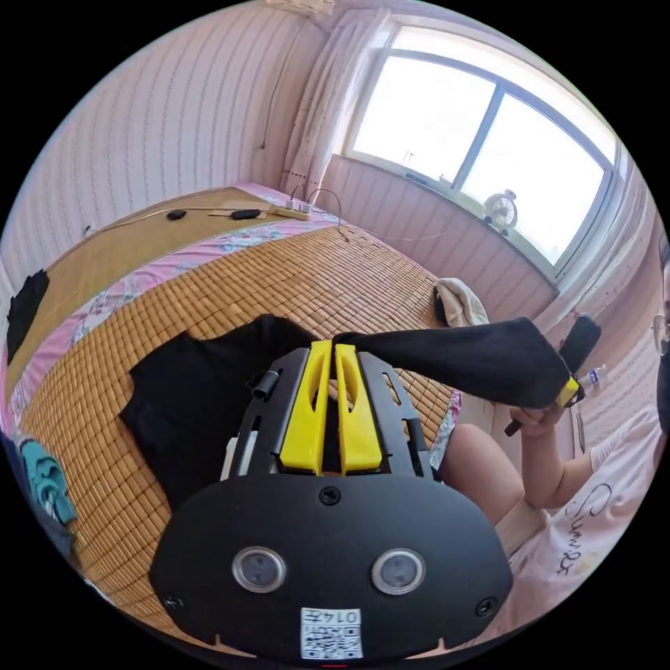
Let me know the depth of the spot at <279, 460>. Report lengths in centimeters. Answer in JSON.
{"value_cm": 6.1}
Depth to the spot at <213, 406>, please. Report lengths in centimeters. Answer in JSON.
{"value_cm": 28.6}
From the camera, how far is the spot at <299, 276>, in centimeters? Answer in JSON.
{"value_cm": 55.3}
